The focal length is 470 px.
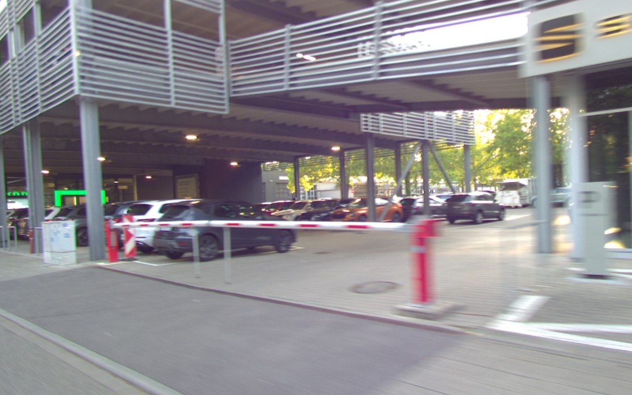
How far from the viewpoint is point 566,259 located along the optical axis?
311 inches

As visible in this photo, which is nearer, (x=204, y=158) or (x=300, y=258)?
(x=300, y=258)

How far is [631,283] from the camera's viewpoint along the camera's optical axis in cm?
596

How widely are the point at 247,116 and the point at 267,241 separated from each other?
995 cm

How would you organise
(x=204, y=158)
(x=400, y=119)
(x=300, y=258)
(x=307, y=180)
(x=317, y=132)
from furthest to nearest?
(x=307, y=180) > (x=204, y=158) > (x=317, y=132) > (x=400, y=119) > (x=300, y=258)

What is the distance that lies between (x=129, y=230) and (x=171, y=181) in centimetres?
4004

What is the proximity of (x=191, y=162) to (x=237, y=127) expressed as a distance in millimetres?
16749

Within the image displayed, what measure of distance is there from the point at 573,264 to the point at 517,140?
143ft

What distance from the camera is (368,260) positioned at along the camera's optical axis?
10.4m

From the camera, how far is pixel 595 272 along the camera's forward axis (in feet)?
20.9

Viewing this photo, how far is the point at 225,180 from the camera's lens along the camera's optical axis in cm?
4043

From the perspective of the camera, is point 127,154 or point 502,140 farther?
point 502,140

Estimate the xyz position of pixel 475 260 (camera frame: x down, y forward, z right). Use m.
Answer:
(1.14, 8.48, 2.94)

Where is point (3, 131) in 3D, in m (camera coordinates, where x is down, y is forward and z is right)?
(-2.40, 19.04, -11.64)

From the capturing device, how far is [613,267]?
6.23m

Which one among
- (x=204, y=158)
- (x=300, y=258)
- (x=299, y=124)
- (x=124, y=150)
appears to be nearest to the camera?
(x=300, y=258)

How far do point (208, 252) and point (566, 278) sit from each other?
27.6 feet

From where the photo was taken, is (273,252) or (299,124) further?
(299,124)

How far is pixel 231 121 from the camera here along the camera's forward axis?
2273 centimetres

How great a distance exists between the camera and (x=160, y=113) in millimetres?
20384

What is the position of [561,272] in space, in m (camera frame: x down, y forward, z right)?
(1.12, 6.91, 3.75)

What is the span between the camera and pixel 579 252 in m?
7.95

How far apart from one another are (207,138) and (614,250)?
79.6ft
